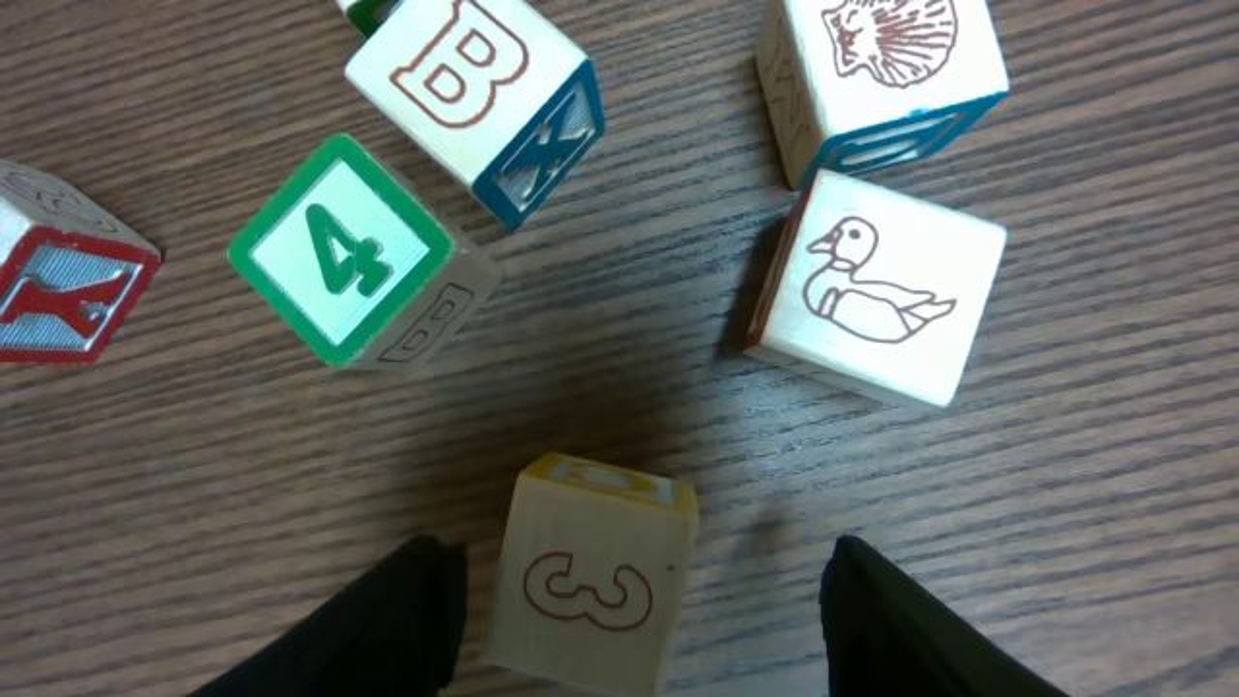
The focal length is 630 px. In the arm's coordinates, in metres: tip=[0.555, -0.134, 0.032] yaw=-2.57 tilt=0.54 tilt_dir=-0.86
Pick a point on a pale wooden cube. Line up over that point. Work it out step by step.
Pale wooden cube: at (601, 539)
Going straight down, the gripper lands at: (615, 571)
Offset right in the image ≈ -0.002 m
Offset up in the image ≈ 0.004 m
Image right, in the arm's axes = (cos(yaw), sin(yaw)) = (cos(-2.57), sin(-2.57)) = (-0.841, -0.541)
Image up, in the arm's axes = (-sin(yaw), cos(yaw)) = (0.541, -0.841)
Move = offset right × image right + offset up × image up = -0.002 × (-0.841, -0.541) + 0.004 × (0.541, -0.841) = (0.004, -0.002) m
Goal = tip + move = (0.555, -0.134) + (0.004, -0.002) = (0.559, -0.136) m
Distance to move = √(0.004² + (-0.002)²) = 0.004 m
Lined up before moving (within 0.02 m)? 0.004 < 0.02, so yes
